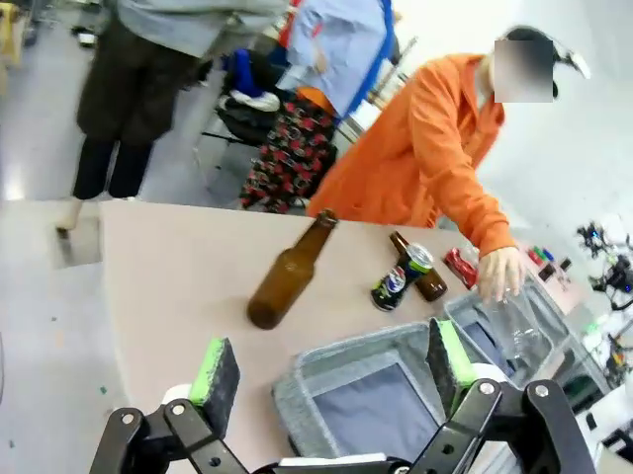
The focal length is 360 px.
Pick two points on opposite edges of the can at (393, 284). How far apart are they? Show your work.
Physical size ~ 13.7 cm
Edges: (376, 305), (426, 249)
Size in the image = sqrt((426 - 376)**2 + (305 - 249)**2) = 75 px
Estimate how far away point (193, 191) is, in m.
2.097
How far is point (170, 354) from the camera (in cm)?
38.4
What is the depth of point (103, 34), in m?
0.876
